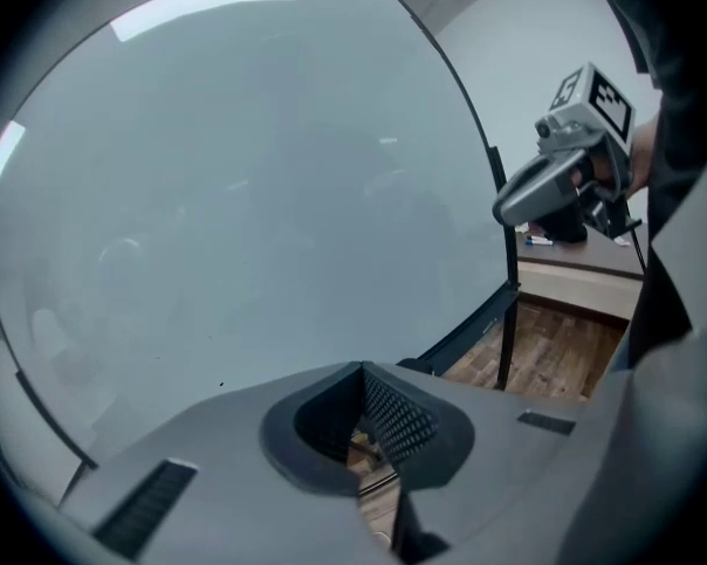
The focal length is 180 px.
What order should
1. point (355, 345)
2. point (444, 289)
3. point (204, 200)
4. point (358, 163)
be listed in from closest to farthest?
1. point (204, 200)
2. point (358, 163)
3. point (355, 345)
4. point (444, 289)

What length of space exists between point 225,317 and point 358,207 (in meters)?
0.197

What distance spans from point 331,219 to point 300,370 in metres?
0.189

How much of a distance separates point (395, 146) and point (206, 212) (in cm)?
24.3

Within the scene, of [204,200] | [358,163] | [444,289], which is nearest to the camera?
[204,200]

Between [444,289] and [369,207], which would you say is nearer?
[369,207]

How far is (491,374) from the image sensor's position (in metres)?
0.983

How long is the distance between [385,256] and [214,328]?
0.725 feet

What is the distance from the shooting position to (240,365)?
18.0 centimetres

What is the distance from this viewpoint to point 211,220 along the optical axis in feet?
0.476

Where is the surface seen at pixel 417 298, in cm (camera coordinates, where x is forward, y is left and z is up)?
(25.7, -9.7, -2.5)

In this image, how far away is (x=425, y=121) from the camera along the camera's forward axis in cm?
20.9

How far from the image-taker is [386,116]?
0.615 ft

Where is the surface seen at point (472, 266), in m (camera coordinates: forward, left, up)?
(0.299, -0.228, 0.031)

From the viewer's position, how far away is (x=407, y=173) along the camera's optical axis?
0.216 meters

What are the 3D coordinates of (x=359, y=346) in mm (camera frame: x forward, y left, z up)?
(233, -9, -88)

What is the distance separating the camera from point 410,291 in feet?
0.819

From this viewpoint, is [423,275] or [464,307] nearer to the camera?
[423,275]

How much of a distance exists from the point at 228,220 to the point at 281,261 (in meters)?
0.070

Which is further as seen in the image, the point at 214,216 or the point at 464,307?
the point at 464,307

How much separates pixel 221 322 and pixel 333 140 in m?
0.242

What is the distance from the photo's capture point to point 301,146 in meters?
0.162

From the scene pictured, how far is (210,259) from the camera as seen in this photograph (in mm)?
152
